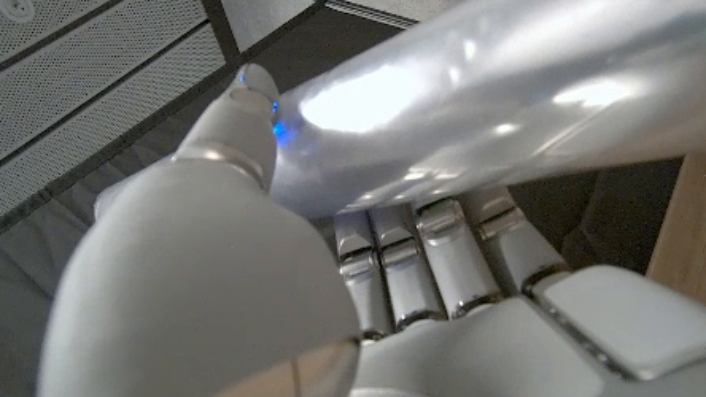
I'd like to know which is nearer the camera: point x=102, y=173 or point x=61, y=100.
Point x=102, y=173
camera to point x=355, y=30 distance pls
Approx. 915 mm
If you measured straight from point x=40, y=21 to point x=608, y=205 with a ruler, what would you get?
Approx. 1532 mm
Report the depth difference of point x=306, y=27 with respect to point x=608, y=205.
Approx. 372 mm
please estimate depth for point x=40, y=21
Approx. 1131 mm
Looking at this photo, what's the depth of point x=0, y=162?
Approx. 1166 mm
What is the distance between point x=355, y=30 and point x=102, y=173, measured point to point?
Approx. 624 mm
